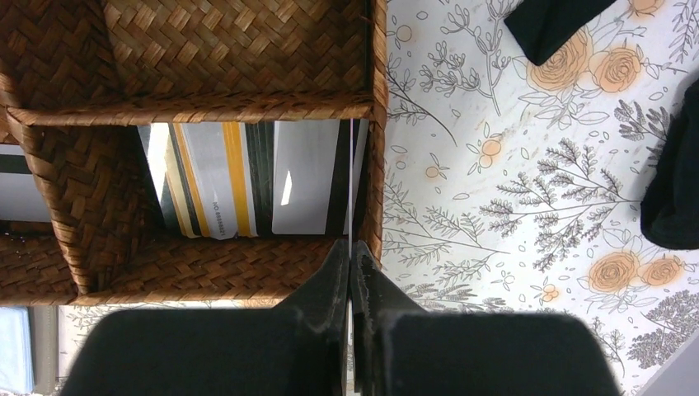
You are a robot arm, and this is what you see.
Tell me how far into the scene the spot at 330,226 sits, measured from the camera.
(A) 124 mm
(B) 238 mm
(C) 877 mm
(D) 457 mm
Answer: (B)
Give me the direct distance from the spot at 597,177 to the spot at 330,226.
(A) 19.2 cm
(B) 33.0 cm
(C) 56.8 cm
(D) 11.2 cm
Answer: (A)
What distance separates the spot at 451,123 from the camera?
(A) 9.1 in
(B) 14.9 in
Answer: (A)
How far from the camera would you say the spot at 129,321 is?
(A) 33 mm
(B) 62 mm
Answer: (A)
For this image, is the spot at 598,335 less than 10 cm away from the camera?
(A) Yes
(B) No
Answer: (B)
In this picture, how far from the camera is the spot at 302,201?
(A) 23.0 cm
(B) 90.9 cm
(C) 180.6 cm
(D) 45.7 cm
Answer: (A)
